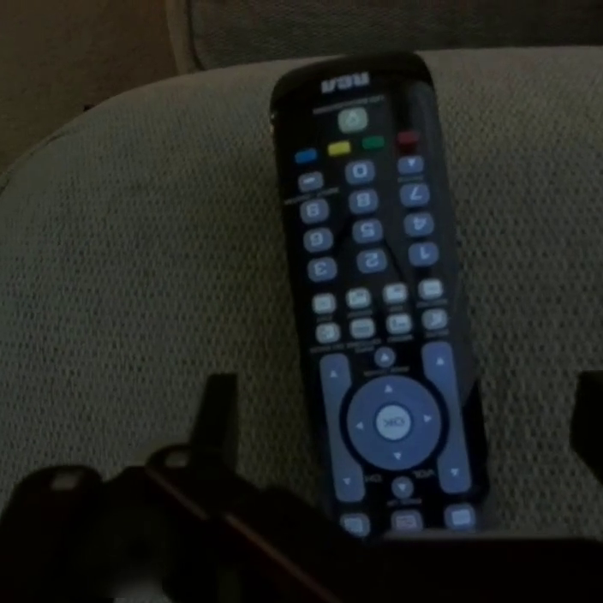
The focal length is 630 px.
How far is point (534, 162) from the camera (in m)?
0.210
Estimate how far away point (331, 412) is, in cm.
17.4
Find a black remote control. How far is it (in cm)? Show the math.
Location: (369, 217)
Endpoints: (294, 311), (460, 285)
Apparent span = √((460 − 294)² + (311 − 285)²) = 168 px
Real span ≈ 4.7 cm
Distance from the camera = focal length × real span ÷ apparent span = 630 × 4.7 ÷ 168 = 17.6 cm
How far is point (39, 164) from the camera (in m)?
0.264
